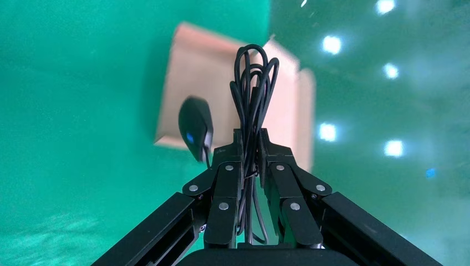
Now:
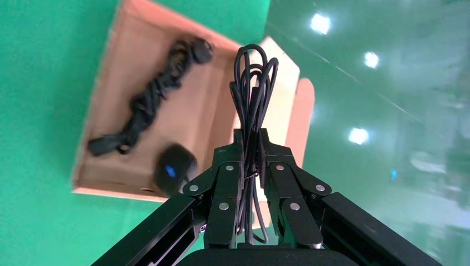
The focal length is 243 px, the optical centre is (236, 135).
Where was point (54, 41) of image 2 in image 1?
[144, 59]
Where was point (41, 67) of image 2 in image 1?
[138, 74]
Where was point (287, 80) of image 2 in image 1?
[296, 77]
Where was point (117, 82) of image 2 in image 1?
[179, 81]
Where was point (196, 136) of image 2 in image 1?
[231, 116]
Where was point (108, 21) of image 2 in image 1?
[172, 46]
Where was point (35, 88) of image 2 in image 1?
[136, 86]
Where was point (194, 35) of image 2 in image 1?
[224, 49]
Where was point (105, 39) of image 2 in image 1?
[171, 56]
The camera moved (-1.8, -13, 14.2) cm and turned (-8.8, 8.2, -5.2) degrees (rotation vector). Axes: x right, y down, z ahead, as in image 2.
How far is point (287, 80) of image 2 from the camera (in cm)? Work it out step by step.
In image 1: (296, 77)
Lens distortion: small
With the camera's turn undone = (296, 77) rotated by (8.8, -8.2, 5.2) degrees = (269, 42)
Parallax in y = 42 - 80 = -38 px
Pixels from centre = 42 - 135 = -93 px
Depth = (focal length * move down - pixels from centre * move ahead) / parallax = (243 * (-13) - (-93) * 14.2) / (-38) = (-3159 - (-1320.6)) / (-38) = -1838.4 / (-38) = 48.4 cm
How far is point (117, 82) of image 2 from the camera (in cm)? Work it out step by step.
In image 1: (179, 81)
Lens distortion: small
With the camera's turn undone = (179, 81) rotated by (8.8, -8.2, 5.2) degrees = (144, 29)
Parallax in y = 29 - 82 = -53 px
Pixels from centre = 29 - 135 = -106 px
Depth = (focal length * move down - pixels from centre * move ahead) / parallax = (243 * (-13) - (-106) * 14.2) / (-53) = (-3159 - (-1505.2)) / (-53) = -1653.8 / (-53) = 31.2 cm
